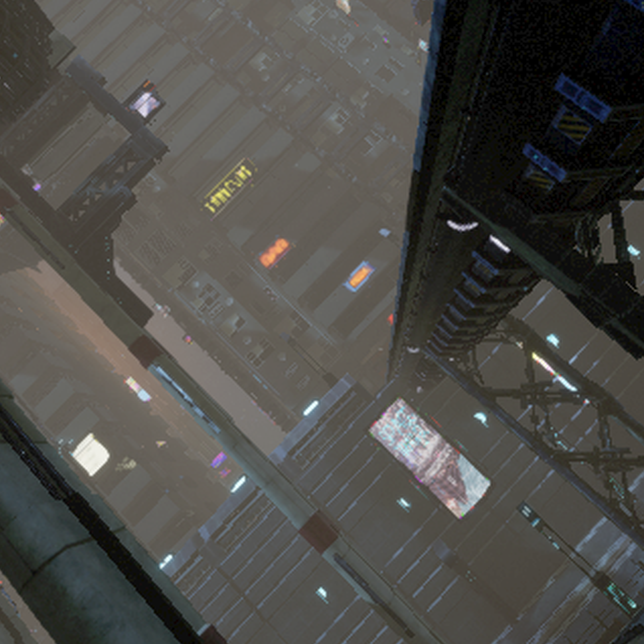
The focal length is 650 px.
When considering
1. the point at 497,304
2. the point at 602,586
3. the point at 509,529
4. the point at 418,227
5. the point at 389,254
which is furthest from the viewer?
the point at 389,254

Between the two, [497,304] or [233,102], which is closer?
[497,304]

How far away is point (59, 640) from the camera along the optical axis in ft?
24.2

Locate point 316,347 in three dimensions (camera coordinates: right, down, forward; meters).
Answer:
(-0.56, 1.74, 49.21)

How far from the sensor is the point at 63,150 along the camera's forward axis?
37.7 m

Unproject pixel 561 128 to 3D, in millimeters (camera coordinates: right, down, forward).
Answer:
(2356, -1940, 6477)

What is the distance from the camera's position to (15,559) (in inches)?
294

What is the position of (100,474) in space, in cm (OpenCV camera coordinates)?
(-1649, 1111, 4761)

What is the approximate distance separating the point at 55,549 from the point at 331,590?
1144 inches

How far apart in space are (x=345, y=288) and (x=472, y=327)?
1219 inches

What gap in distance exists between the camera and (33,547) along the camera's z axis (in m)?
7.48

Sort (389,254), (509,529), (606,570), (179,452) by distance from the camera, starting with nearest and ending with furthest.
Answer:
(606,570)
(509,529)
(389,254)
(179,452)

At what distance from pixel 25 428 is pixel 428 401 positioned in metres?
27.9

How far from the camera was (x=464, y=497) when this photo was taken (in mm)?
34355

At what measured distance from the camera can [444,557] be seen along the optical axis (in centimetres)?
3050

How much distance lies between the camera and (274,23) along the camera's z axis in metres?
56.3

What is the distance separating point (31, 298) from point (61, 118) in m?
35.9

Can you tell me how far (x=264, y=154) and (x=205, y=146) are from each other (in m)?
4.94

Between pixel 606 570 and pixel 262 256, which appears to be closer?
pixel 606 570

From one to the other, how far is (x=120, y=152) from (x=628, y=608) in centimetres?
2496

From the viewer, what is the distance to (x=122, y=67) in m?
51.5

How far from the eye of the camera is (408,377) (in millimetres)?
33108

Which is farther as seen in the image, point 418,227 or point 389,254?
point 389,254
